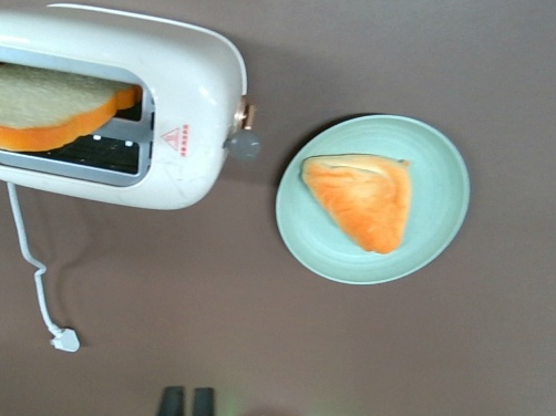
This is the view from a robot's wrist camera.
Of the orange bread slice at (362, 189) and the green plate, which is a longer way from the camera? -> green plate
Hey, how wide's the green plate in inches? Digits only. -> 8
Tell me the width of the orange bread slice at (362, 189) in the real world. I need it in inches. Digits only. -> 4
